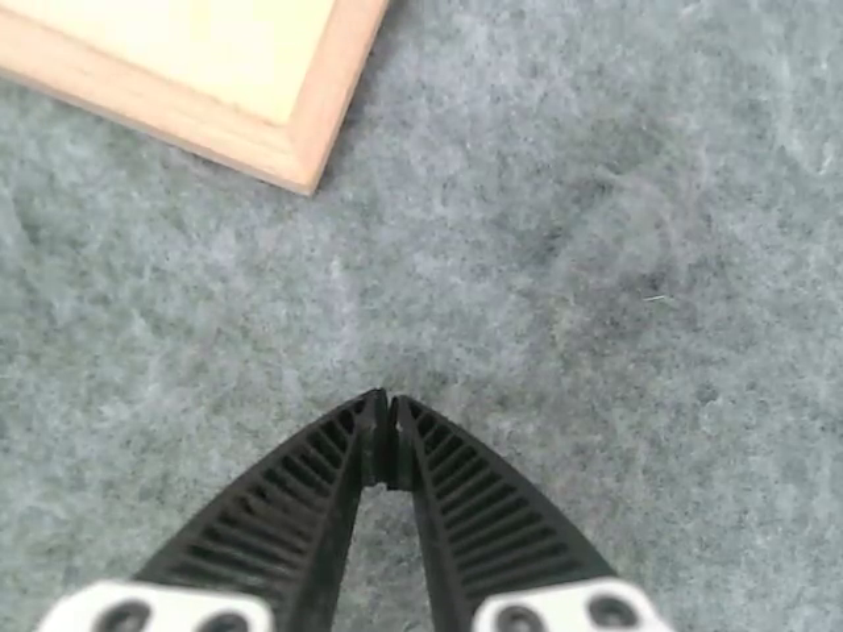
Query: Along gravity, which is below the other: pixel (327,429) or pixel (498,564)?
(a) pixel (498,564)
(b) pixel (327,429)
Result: b
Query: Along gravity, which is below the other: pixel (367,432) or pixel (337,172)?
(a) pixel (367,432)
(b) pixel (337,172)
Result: b
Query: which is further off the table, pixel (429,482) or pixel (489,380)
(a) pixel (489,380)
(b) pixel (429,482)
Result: b
